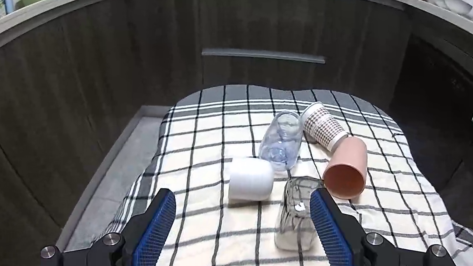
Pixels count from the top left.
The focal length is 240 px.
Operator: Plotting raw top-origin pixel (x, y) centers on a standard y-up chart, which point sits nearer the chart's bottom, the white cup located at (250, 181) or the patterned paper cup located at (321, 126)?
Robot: the patterned paper cup
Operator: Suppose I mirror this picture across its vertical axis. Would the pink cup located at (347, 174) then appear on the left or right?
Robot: left
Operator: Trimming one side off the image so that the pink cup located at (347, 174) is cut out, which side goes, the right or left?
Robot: right
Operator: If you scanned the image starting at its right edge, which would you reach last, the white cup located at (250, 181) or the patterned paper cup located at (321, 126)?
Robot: the white cup
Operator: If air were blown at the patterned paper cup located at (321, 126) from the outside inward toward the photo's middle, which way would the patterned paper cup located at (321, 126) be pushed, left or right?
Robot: left
